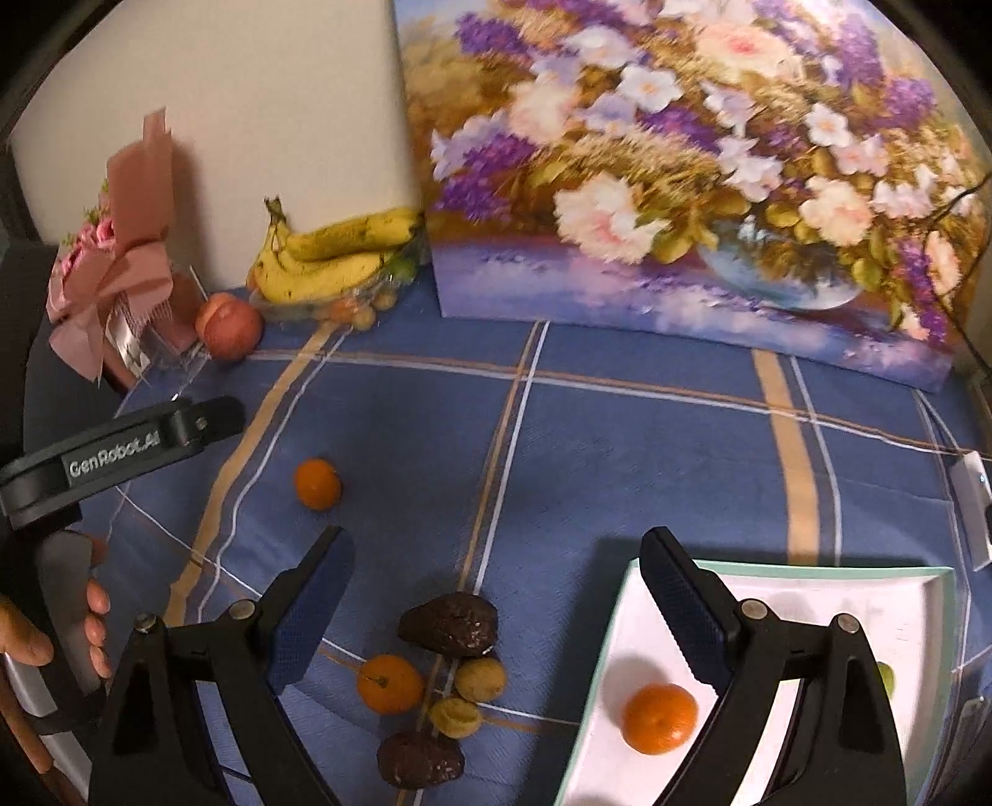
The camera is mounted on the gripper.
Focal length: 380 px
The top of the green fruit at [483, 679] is 2 cm above the table.
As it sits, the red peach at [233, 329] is 6 cm tall.
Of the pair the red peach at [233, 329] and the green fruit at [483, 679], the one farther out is the red peach.
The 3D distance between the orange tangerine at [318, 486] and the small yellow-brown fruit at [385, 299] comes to 21 cm.
